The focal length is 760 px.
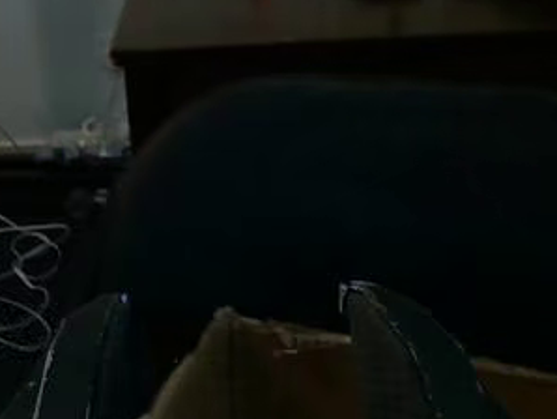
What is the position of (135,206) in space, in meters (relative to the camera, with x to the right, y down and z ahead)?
(-0.106, -0.002, 0.550)

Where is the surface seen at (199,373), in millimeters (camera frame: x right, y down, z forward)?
(-54, 109, 507)

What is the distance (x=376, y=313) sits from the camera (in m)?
0.10

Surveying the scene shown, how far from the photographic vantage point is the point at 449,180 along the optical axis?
52.9 centimetres

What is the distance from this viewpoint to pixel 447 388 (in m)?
0.08

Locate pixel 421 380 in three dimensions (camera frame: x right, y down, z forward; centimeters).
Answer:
(1.5, 1.8, 8.3)

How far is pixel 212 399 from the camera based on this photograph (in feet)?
1.76

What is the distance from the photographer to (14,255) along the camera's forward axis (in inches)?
60.23

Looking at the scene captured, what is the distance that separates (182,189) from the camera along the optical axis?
0.55 m

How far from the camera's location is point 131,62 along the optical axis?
0.72 metres

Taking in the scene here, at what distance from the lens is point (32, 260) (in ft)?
4.98

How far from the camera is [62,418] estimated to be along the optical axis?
7.5 centimetres

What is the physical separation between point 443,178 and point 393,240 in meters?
0.05
